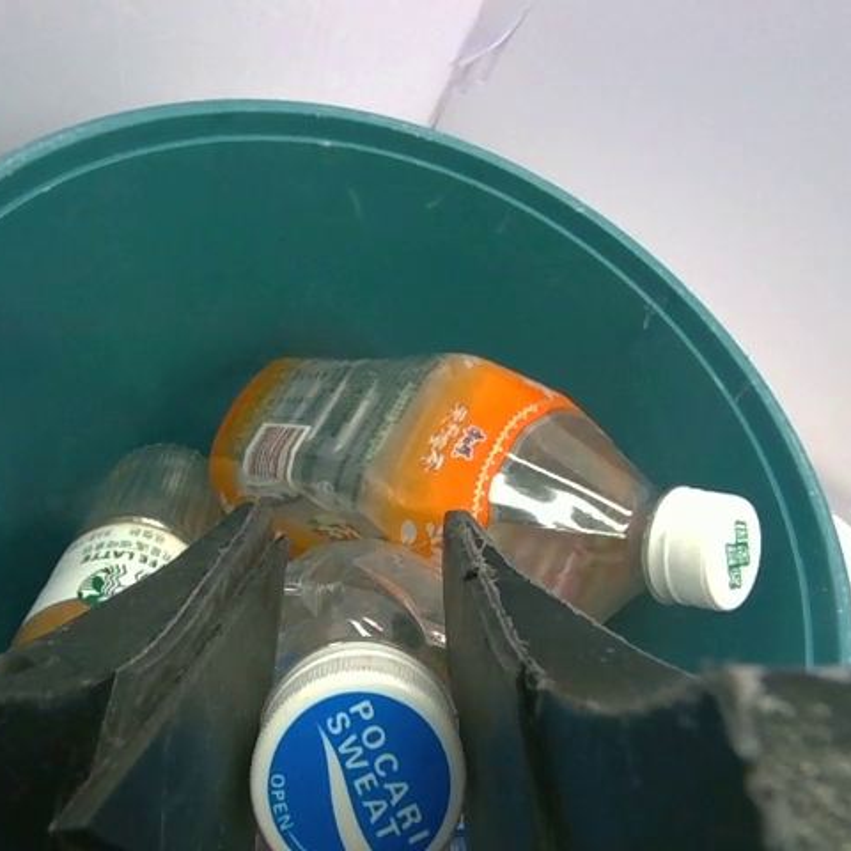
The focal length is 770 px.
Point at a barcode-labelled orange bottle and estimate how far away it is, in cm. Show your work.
Location: (369, 444)
Opposite edges: (226, 419), (759, 537)
Apparent size = √((759 − 226)² + (537 − 419)²) = 546 px
Real size ≈ 17.5 cm
Distance from the camera = focal length × real size / apparent size = 770 × 17.5 / 546 = 24.7 cm
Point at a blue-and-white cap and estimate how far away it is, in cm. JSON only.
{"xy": [359, 766], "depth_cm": 9.9}
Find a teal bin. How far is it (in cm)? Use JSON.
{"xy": [197, 240], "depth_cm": 24.1}
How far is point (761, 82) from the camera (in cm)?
47.7
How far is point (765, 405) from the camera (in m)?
0.22
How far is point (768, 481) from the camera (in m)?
0.22
